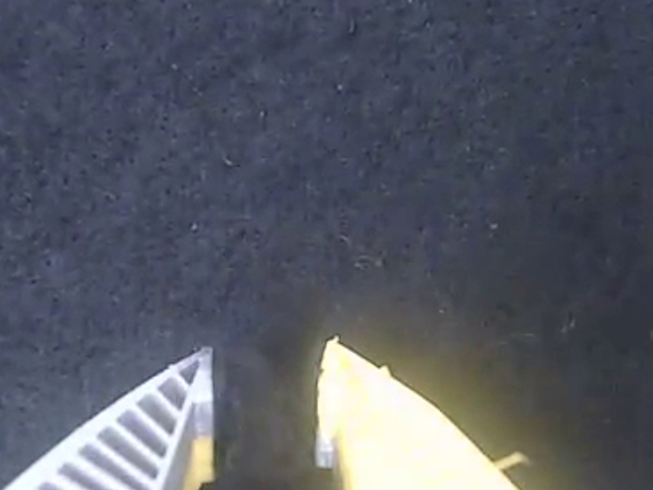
1. How far off is the spot at pixel <213, 123> from whoever took this picture?
Options: 0.15 metres | 0.28 metres
0.15 metres
2. What's the depth of the spot at pixel <197, 251> in this frame?
Options: 0.14 metres | 0.09 metres
0.14 metres
3. From where this photo was taken, how far away is the spot at pixel <171, 252>?
Options: 0.14 metres | 1.15 metres | 0.58 metres | 0.29 metres
0.14 metres
4. Based on this photo, what's the distance between the spot at pixel <323, 260> and the spot at pixel <171, 252>?
Options: 0.06 metres | 0.03 metres
0.03 metres
5. How far does the spot at pixel <590, 334> lie from the point of view of this shot?
Options: 0.31 metres | 0.16 metres
0.16 metres
6. Estimate the camera's range to the spot at pixel <354, 45>.
Options: 0.08 metres | 0.15 metres | 0.02 metres | 0.04 metres
0.15 metres
7. what depth is the spot at pixel <323, 260> at
Options: 0.15 metres | 0.26 metres
0.15 metres
